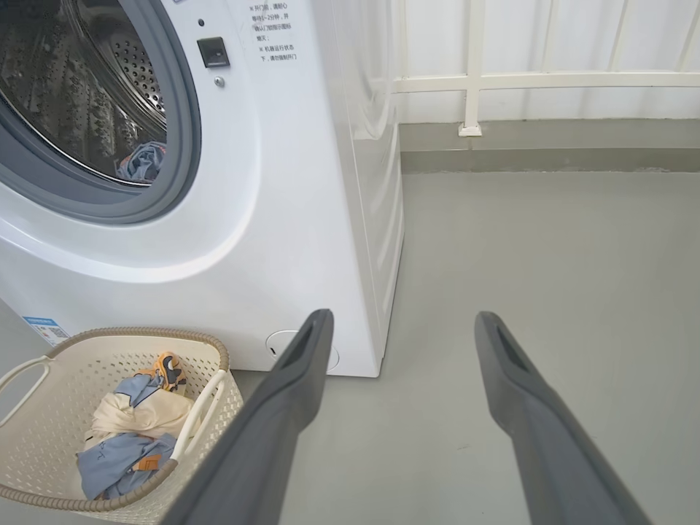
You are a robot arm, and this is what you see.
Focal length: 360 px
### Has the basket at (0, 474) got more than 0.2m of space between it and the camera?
Yes

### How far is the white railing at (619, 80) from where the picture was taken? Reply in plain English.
The z-distance from the camera to the white railing at (619, 80) is 0.896m.

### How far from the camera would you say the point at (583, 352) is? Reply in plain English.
The distance between the lens and the point at (583, 352) is 0.543m.

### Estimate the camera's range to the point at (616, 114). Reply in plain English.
The range from the camera to the point at (616, 114) is 1.033m.

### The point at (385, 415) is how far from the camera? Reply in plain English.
The point at (385, 415) has a depth from the camera of 0.534m.

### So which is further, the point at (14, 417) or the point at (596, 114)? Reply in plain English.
Checking the point at (14, 417) against the point at (596, 114), the farther from the camera turns out to be the point at (596, 114).

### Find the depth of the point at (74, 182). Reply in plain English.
Along the camera's viewing axis, the point at (74, 182) is 0.478m out.

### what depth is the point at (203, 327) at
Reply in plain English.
The distance between the camera and the point at (203, 327) comes out to 0.542m.

